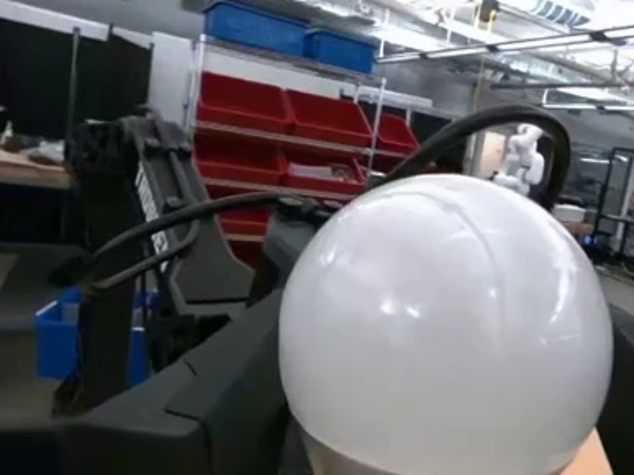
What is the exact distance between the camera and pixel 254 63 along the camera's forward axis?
3.327 metres

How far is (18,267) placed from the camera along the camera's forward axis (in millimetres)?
2970

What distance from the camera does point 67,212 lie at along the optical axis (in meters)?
3.261

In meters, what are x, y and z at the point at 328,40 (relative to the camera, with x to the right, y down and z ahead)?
(0.079, -1.190, 3.183)

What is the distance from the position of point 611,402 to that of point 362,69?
3395mm

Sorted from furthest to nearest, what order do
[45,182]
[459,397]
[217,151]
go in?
[217,151]
[45,182]
[459,397]

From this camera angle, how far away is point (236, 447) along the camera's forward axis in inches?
2.85

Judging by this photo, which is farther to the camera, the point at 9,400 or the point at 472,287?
the point at 9,400

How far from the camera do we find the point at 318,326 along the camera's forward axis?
0.082 m

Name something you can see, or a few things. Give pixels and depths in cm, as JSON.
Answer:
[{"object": "globe", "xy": [448, 323], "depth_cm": 7.3}]

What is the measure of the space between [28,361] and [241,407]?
2.835 m

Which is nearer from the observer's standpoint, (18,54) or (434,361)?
(434,361)

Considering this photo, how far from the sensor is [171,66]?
375.4 cm

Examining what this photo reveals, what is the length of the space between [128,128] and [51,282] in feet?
8.716

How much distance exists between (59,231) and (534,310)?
3620 millimetres

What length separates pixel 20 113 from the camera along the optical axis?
3.533m

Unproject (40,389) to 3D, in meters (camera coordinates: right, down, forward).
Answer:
(-1.113, 0.617, 2.343)

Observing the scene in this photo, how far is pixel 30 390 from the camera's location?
232.3 centimetres
